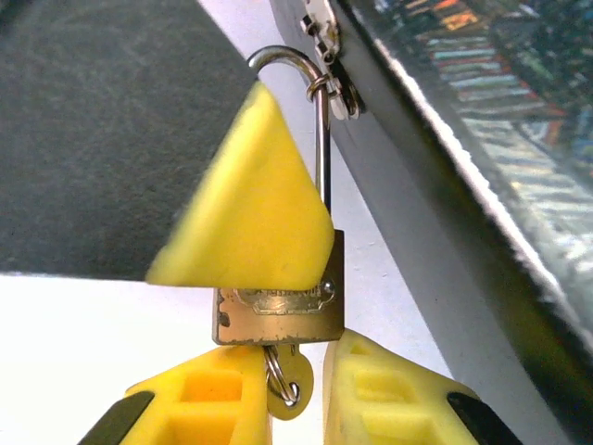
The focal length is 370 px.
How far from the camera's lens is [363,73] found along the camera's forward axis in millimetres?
72

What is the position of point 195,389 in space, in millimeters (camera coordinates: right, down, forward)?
(-19, 33, 71)

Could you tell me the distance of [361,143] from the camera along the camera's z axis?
0.102 m

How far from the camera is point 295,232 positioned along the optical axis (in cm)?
7.1

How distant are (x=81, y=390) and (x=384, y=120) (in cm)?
14.5

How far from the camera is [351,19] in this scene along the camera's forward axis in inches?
2.61

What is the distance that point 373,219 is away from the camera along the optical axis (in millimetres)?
139

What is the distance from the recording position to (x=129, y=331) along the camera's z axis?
14.2 cm

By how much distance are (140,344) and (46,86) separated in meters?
0.116

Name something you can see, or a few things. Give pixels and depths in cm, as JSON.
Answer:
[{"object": "key", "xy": [295, 394], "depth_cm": 8.4}, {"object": "padlock", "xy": [278, 320], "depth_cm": 7.7}]

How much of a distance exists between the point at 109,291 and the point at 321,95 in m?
0.119

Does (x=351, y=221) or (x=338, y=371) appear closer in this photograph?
(x=338, y=371)

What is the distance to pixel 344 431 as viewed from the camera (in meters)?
0.054

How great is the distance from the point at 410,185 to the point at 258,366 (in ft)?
0.156

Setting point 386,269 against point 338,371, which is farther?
point 386,269

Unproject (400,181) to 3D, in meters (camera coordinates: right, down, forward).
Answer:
(0.023, -0.009, 0.079)

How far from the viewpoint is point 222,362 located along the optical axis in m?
0.075

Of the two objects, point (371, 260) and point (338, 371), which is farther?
point (371, 260)
